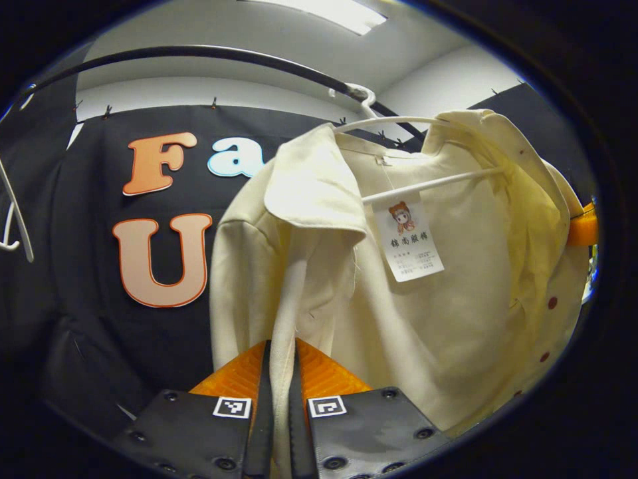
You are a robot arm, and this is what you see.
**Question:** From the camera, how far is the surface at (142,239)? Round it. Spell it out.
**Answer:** forty-eight centimetres

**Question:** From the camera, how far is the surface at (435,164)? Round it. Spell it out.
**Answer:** twenty centimetres

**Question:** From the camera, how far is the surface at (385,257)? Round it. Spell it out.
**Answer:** nineteen centimetres

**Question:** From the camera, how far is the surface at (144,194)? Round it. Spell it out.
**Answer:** fifty-one centimetres

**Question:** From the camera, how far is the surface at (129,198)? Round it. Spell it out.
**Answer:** forty-eight centimetres

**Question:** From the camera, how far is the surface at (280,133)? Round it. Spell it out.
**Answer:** eighty-six centimetres

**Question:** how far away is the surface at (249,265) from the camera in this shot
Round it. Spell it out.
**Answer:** seventeen centimetres

